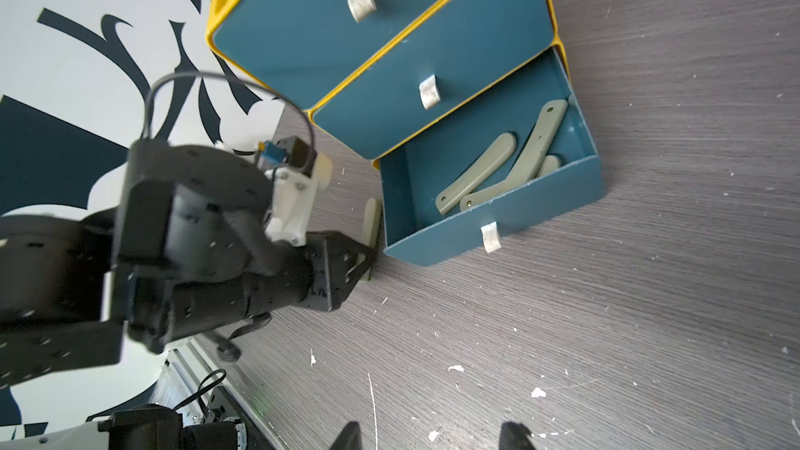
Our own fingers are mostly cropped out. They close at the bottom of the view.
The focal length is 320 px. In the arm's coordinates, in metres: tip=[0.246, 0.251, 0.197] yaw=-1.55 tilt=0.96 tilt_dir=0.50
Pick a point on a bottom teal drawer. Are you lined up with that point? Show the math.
Bottom teal drawer: pixel (427, 236)
Where the gripper would land if lowered straight down: (575, 402)
Offset right in the image ≈ -0.088 m
Offset up in the image ≈ 0.122 m
Image right, in the arm's axes = (cos(yaw), sin(yaw)) = (cos(-1.55), sin(-1.55)) = (0.021, -1.000)
Image up, in the arm's axes = (-sin(yaw), cos(yaw)) = (1.000, 0.021)
Move = offset right * image right + offset up * image up = -0.088 * (0.021, -1.000) + 0.122 * (1.000, 0.021) = (0.120, 0.091) m
Target = tip + move = (0.246, 0.251) + (0.120, 0.091) = (0.366, 0.342) m
Distance to move = sqrt(0.120^2 + 0.091^2) = 0.151 m
Lined up (within 0.02 m)? 0.151 >= 0.02, so no
